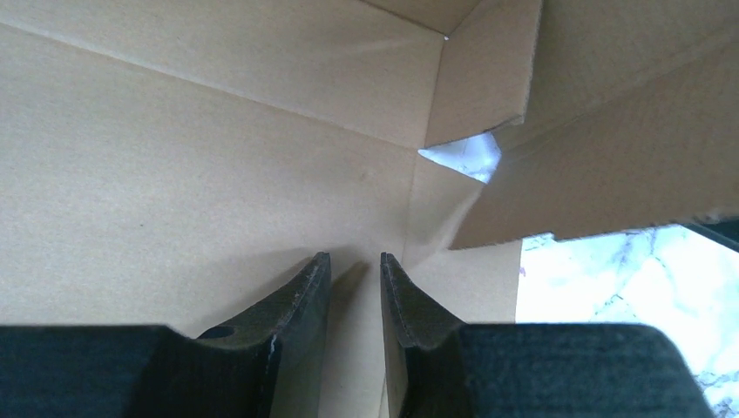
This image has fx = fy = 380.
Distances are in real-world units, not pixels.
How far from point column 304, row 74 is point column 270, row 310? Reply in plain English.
Roughly 0.110 m in a straight line.
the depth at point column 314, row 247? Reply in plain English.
Depth: 0.157 m.
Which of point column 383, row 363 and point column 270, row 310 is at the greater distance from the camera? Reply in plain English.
Point column 383, row 363, I'd say.
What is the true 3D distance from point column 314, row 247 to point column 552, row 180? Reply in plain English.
~0.094 m
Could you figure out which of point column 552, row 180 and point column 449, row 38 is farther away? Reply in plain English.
That would be point column 449, row 38.
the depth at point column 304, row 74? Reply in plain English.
I'd say 0.161 m.
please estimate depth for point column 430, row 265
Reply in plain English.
It's 0.171 m away.
